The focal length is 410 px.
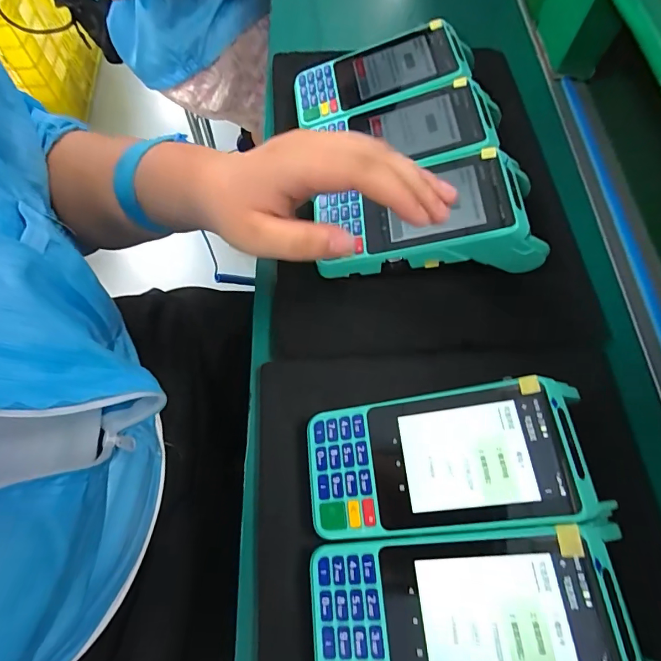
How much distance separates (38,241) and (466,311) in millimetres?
270

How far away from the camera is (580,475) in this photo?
0.208 metres

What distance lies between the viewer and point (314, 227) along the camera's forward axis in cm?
20.4

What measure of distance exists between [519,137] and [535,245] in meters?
0.118

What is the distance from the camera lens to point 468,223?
0.929 feet

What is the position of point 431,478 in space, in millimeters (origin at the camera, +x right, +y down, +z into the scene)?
(56, 82, 225)

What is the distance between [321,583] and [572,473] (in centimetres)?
14.4

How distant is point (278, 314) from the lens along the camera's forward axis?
0.997 ft

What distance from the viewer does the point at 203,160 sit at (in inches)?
9.65

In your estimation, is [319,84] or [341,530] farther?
[319,84]

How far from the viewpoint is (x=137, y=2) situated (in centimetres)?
64.0

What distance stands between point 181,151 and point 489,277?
0.781ft

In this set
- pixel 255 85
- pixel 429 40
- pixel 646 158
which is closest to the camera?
pixel 429 40

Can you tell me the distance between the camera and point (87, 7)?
28.83 inches

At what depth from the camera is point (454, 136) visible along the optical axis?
311 millimetres

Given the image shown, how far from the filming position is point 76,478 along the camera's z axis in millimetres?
200

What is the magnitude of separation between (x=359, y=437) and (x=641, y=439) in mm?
205

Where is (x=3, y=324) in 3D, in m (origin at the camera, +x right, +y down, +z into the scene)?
(-0.144, -0.003, 0.178)

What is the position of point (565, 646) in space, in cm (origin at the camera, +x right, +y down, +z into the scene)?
(10.6, 14.2, 18.3)

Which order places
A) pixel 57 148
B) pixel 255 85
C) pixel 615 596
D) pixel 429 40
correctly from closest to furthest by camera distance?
1. pixel 615 596
2. pixel 57 148
3. pixel 429 40
4. pixel 255 85

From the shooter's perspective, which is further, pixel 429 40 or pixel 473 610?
pixel 429 40

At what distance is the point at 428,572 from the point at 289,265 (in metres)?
0.217
